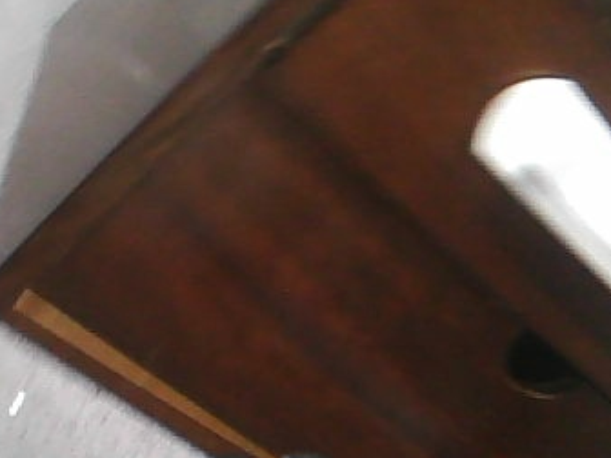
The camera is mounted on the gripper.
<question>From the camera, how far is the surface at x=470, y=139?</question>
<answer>Approximately 270 millimeters.</answer>
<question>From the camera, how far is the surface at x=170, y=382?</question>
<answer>Approximately 313 millimeters.</answer>
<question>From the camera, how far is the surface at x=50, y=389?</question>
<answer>Approximately 291 millimeters.</answer>
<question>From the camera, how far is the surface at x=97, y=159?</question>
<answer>Approximately 296 millimeters.</answer>
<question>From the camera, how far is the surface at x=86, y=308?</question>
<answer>Approximately 295 millimeters.</answer>
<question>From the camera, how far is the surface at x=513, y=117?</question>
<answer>Approximately 265 millimeters.</answer>
